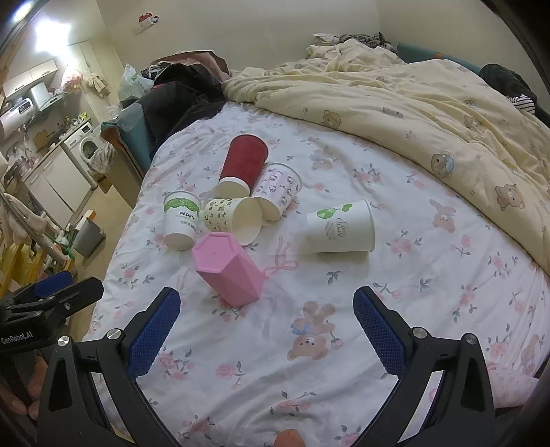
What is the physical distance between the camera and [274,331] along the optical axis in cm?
23.2

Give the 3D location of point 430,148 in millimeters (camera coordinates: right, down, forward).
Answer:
(305, -150, 286)

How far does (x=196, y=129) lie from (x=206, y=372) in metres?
0.73

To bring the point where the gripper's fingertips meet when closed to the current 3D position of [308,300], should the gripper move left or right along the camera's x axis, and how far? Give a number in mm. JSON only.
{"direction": "right", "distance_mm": 50}

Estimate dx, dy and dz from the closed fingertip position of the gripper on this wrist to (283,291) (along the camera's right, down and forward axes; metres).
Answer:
(0.020, 0.044, 0.136)

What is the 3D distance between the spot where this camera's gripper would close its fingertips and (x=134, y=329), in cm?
8.3

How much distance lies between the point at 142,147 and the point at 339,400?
0.75 m

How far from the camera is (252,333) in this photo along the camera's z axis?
237 mm

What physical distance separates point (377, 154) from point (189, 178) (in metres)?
0.43

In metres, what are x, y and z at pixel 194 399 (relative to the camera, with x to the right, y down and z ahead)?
(-0.086, 0.202, 0.179)

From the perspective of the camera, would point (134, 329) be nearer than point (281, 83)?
Yes

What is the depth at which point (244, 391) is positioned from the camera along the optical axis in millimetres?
183

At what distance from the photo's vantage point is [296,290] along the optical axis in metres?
0.26

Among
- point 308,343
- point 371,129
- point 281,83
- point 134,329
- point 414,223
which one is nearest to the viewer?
point 134,329

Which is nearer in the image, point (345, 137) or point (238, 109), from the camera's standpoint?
point (345, 137)

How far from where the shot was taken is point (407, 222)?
0.889 feet

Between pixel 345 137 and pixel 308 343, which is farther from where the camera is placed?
pixel 345 137

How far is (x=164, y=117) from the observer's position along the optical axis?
0.68 meters

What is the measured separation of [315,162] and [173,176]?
35.5 cm

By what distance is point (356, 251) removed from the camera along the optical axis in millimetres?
274

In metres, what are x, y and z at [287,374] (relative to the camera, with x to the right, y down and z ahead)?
(0.023, 0.156, 0.189)

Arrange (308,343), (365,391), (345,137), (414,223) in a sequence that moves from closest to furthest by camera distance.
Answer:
(365,391) < (308,343) < (414,223) < (345,137)

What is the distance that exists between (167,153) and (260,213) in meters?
0.44

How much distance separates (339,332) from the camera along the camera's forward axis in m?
0.21

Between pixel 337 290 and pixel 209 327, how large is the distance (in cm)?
17.2

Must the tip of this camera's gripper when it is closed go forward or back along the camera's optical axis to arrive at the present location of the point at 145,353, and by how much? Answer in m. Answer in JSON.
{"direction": "back", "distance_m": 0.062}

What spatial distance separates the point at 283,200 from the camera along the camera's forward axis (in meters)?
0.31
